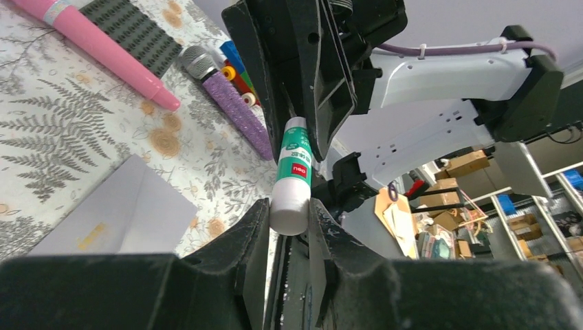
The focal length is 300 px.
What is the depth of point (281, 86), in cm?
22.9
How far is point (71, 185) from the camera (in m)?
0.30
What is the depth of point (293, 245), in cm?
52.6
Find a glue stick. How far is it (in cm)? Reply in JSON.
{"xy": [292, 190], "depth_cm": 14.2}
